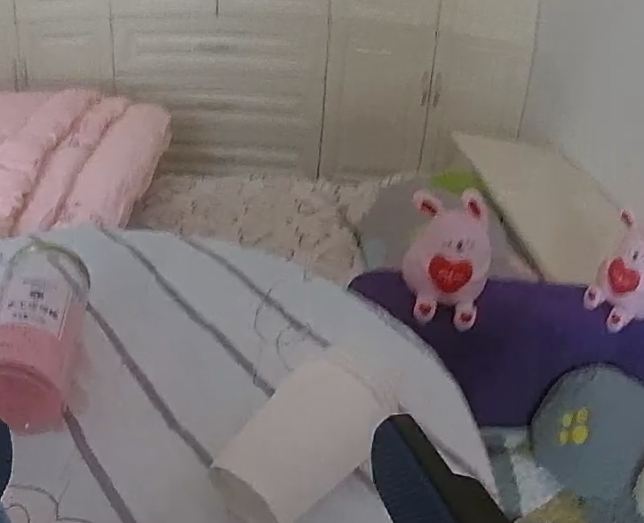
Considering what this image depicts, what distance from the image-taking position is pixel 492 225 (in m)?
1.210

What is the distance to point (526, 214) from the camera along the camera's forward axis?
125.0 centimetres

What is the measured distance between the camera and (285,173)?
2.083 metres

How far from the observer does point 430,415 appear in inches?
14.26

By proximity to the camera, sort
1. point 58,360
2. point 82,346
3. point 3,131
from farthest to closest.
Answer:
point 3,131 → point 82,346 → point 58,360

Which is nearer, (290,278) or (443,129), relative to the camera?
(290,278)

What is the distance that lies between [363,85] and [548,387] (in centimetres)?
144.8

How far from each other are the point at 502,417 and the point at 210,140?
5.144ft

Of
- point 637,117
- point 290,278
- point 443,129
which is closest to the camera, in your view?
point 290,278

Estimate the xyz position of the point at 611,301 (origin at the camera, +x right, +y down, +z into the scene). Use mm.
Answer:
(433, 53, 728)

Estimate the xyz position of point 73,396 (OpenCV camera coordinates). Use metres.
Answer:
(-0.162, 0.091, 0.329)

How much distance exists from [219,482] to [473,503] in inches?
8.45

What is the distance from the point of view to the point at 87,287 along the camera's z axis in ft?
1.276

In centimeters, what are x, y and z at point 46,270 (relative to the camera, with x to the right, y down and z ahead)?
(-18.8, 0.5, 34.3)

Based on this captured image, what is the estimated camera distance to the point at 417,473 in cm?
9.4

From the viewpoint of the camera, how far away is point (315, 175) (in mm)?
2103

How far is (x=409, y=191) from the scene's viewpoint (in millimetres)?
1352

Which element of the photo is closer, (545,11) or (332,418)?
(332,418)

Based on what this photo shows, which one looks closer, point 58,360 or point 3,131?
point 58,360

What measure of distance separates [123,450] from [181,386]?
6.5cm

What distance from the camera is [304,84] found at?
1.915m

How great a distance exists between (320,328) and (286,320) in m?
0.028

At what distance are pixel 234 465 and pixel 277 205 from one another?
50.77 inches
